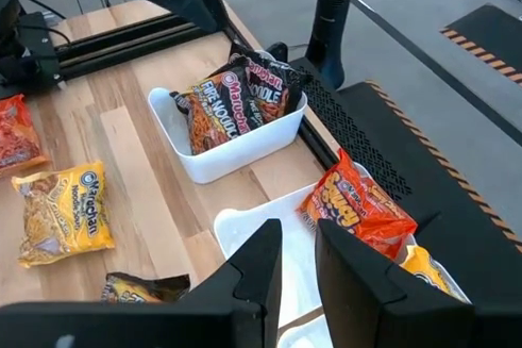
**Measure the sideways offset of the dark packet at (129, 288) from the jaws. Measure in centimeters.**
left by 16.8 centimeters

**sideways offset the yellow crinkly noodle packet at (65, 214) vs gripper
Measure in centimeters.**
left by 26.8 centimeters

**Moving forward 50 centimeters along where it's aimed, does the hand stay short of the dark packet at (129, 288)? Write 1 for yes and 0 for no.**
0

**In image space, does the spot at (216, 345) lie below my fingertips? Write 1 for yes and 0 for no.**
1

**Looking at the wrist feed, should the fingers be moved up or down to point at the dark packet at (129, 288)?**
down

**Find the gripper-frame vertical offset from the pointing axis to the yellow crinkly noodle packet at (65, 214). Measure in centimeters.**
down by 14.3 centimeters

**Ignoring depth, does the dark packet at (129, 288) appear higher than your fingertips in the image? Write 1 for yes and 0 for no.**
0

